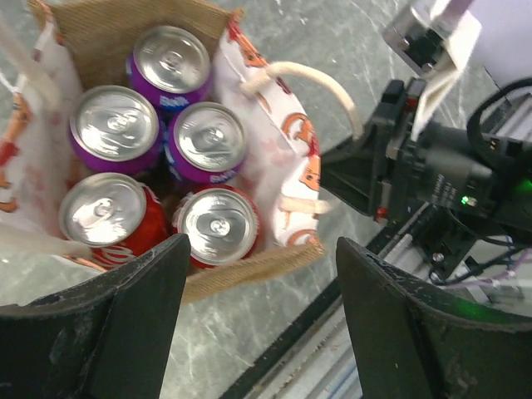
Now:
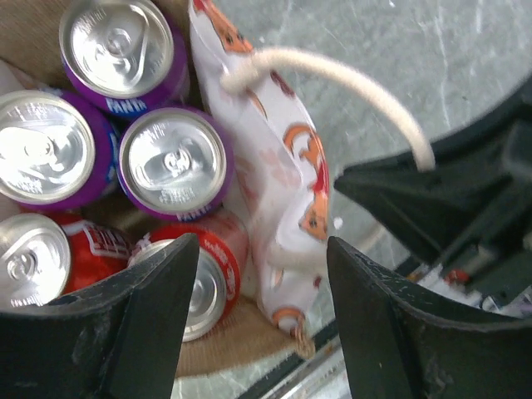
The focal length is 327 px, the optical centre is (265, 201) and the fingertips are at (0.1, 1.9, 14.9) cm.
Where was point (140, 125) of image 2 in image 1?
[187, 112]
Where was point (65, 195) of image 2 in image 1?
[135, 158]
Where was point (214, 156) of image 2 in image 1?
[238, 136]
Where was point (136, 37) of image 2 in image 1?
[184, 57]
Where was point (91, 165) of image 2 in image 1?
[153, 138]
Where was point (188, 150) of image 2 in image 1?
[221, 131]
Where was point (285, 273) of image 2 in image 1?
[292, 214]
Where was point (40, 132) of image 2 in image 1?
[119, 113]
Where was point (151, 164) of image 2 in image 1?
[195, 138]
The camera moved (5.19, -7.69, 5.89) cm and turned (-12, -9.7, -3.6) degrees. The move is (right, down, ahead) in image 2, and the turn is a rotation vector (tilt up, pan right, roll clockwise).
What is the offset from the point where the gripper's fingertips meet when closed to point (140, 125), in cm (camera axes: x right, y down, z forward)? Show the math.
Same point in image 1: (187, 112)
Lens distortion: small
Corrected for the turn = (187, 112) rotated by (12, 9.7, 3.6) degrees = (248, 33)
Disparity in x = 248 - 140 = 108 px
Pixels from centre = 248 - 265 = -17 px
Depth = (focal length · move right - pixels from centre · move ahead) / disparity = (327 · 5.19 - (-17) · 5.89) / 108 = (1697.13 - (-100.13)) / 108 = 1797.26 / 108 = 16.6 cm
Right of the camera = (x - centre x) · depth / focal length = (140 - 265) · 16.6 / 327 = -6.3 cm
Down from the camera = (y - centre y) · depth / focal length = (125 - 201) · 16.6 / 327 = -3.9 cm
From the fingertips = (right, down, depth) - fingertips = (-6.3, -3.9, 16.6) - (0.1, 1.9, 14.9) = (-6.4, -5.8, 1.7) cm
Is that point where the fingertips would close? no
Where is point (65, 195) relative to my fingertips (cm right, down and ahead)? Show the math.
Same point in image 1: (135, 158)
Lens distortion: small
Corrected for the turn = (135, 158) rotated by (12, 9.7, 3.6) degrees = (196, 83)
Disparity in x = 196 - 65 = 131 px
Pixels from centre = 196 - 265 = -69 px
Depth = (focal length · move right - pixels from centre · move ahead) / disparity = (327 · 5.19 - (-69) · 5.89) / 131 = (1697.13 - (-406.41)) / 131 = 2103.54 / 131 = 16.1 cm
Right of the camera ≈ -10.0 cm
Down from the camera ≈ -0.3 cm
From the fingertips = (right, down, depth) - fingertips = (-10.0, -0.3, 16.1) - (0.1, 1.9, 14.9) = (-10.1, -2.2, 1.2) cm
Is that point where the fingertips would close? no
